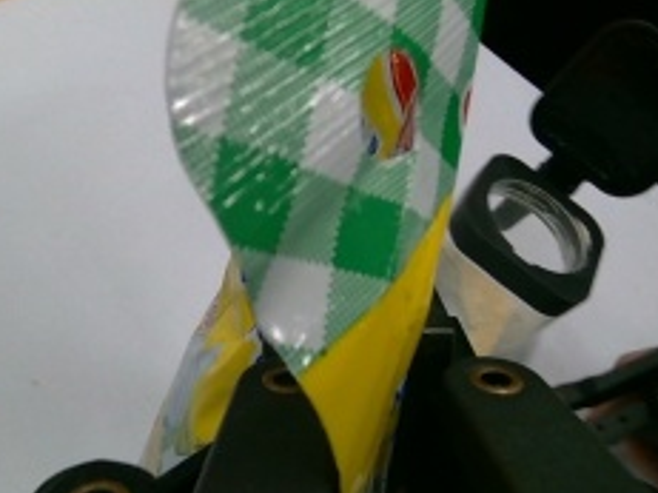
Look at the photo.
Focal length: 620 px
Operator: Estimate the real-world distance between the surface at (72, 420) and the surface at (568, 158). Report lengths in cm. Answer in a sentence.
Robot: A string stretched from the surface at (72, 420) to the surface at (568, 158) would measure 27.3 cm.
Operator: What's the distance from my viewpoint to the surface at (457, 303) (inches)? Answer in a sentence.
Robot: The surface at (457, 303) appears at a camera distance of 12.6 in.
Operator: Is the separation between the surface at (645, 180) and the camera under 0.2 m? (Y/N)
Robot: N
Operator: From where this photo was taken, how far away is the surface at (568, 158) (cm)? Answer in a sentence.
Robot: The estimated depth of the surface at (568, 158) from the camera is 33.4 cm.
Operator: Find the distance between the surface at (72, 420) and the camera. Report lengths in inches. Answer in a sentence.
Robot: The surface at (72, 420) appears at a camera distance of 9.5 in.
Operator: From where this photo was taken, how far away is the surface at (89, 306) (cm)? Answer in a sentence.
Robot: The distance from the camera to the surface at (89, 306) is 27.2 cm.
